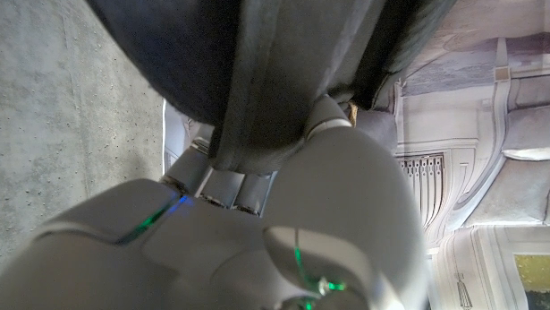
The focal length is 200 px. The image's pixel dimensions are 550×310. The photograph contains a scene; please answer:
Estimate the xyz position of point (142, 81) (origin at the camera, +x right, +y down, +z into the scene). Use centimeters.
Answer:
(-36.5, -18.5, 54.6)

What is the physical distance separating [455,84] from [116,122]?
27.74 inches

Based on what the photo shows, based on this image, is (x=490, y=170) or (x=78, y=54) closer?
(x=78, y=54)

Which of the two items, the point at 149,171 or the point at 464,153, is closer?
the point at 464,153

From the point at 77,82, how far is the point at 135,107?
0.146 m

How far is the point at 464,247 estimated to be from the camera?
0.494 meters

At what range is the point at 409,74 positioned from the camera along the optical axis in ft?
1.277

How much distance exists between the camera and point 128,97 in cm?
48.8

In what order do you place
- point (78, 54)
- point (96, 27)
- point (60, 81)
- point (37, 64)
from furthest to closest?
point (96, 27) > point (78, 54) > point (60, 81) > point (37, 64)

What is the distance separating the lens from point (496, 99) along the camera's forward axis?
15.16 inches

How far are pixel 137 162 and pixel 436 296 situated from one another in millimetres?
802

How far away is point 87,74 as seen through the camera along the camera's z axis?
0.385m

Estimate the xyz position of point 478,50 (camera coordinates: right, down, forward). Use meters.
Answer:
(0.375, -0.178, 0.380)

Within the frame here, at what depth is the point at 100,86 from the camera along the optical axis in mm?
412

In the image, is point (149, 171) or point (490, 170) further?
point (149, 171)

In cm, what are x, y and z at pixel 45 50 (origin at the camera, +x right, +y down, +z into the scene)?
(-37.0, -15.4, 31.7)

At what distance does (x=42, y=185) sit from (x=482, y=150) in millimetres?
764

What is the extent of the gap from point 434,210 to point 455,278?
0.720ft

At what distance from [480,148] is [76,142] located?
756mm

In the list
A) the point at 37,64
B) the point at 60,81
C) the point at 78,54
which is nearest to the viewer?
the point at 37,64

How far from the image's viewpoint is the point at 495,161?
0.415 meters

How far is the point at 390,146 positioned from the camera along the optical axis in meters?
0.399

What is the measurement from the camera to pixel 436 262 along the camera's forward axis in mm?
499
